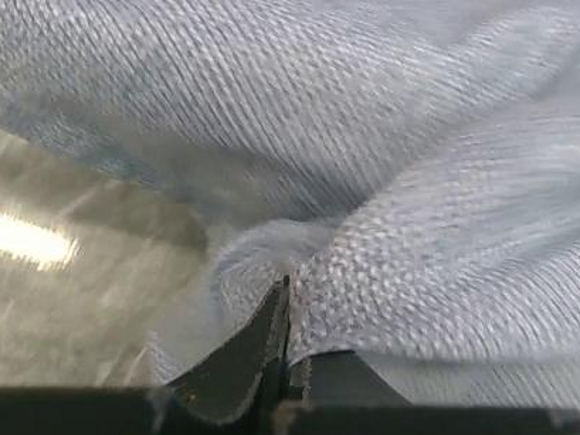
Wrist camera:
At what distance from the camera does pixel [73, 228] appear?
Estimated at 30.6 centimeters.
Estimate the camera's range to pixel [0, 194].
Roughly 29.5 centimeters.
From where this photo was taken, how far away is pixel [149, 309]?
Pixel [149, 309] sits about 31.5 centimeters away.
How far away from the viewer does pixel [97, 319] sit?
It's roughly 30.5 centimeters from the lens.
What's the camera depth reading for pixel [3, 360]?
Maybe 28.6 centimeters.
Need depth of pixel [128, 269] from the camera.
31.4 centimeters or so.
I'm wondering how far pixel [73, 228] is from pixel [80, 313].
Straight line: 4.6 centimeters.
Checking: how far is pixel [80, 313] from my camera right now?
It's roughly 30.2 centimeters from the lens.
